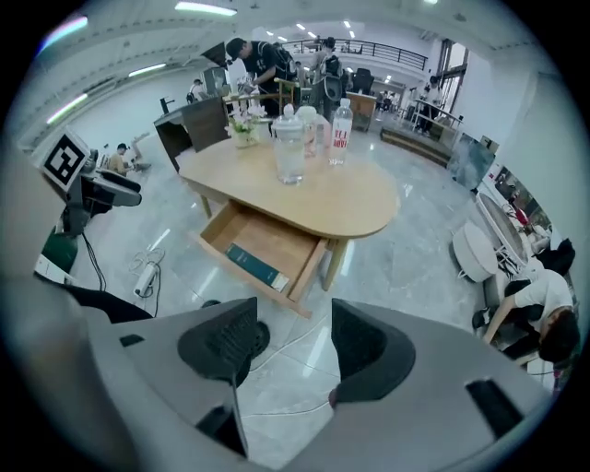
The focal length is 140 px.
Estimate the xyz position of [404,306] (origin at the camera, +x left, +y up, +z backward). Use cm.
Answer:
(-56.3, -37.9, -55.9)

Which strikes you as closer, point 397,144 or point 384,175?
point 384,175

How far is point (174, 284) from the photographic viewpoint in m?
0.64

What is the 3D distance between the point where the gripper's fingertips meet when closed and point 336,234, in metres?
0.21

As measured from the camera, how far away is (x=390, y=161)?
152.3 centimetres

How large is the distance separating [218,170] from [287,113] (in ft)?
1.17

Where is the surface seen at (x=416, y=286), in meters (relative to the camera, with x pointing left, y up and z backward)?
(-0.687, -0.302, -0.613)

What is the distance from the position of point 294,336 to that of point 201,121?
1772 mm

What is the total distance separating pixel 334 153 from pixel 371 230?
319mm

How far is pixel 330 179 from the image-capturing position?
1.379 ft

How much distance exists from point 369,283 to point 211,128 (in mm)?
1830

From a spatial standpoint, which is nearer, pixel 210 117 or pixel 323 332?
pixel 323 332

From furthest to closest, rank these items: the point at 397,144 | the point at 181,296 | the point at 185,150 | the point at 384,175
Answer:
the point at 397,144, the point at 185,150, the point at 181,296, the point at 384,175

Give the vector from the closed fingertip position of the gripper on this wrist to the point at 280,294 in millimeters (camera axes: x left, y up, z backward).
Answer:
(21, -70, -156)

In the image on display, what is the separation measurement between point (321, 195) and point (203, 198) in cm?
71.6

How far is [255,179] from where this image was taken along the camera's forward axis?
16.80 inches

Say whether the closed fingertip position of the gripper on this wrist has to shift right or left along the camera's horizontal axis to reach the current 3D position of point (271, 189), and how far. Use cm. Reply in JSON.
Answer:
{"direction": "left", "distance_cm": 6.1}

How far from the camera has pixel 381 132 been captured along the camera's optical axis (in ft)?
7.18

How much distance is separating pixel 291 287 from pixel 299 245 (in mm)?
118

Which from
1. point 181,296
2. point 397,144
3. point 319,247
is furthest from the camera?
point 397,144

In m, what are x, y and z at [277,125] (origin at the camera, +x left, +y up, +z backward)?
(0.043, 0.259, -0.287)

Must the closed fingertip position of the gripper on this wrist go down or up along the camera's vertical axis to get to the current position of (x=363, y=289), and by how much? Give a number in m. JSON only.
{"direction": "down", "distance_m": 0.234}

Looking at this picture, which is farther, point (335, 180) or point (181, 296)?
point (181, 296)

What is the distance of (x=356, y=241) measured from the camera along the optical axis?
803mm

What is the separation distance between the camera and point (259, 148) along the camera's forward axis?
595mm

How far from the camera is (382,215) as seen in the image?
326 millimetres

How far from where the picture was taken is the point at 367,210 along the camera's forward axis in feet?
1.10
